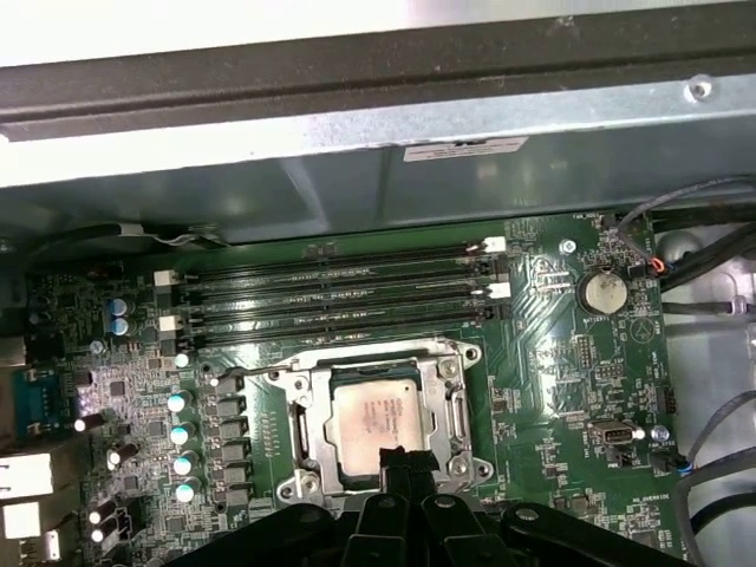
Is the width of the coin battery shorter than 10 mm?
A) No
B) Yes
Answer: A)
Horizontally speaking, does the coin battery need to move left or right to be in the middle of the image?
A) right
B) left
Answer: B)
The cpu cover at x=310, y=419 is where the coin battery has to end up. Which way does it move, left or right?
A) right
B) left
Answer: B)
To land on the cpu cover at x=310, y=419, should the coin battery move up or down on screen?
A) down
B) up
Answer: A)
